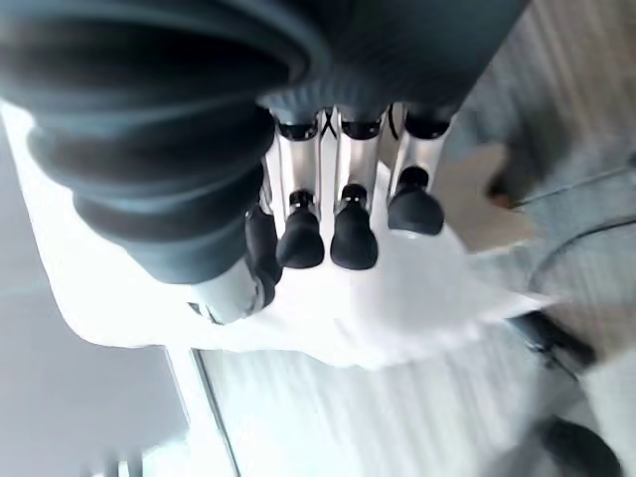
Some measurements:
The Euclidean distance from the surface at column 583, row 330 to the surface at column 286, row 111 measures 82.6 centimetres.
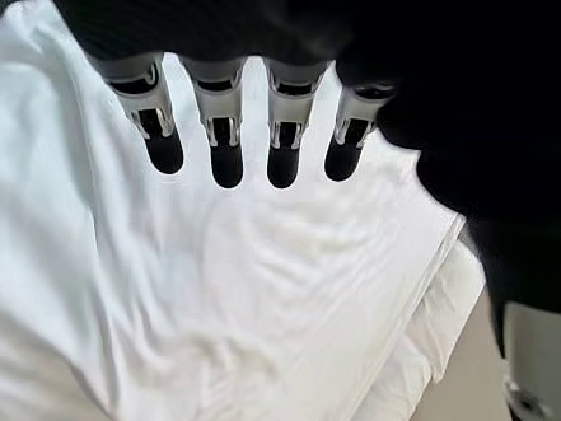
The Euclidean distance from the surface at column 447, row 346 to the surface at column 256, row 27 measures 148.8 centimetres.
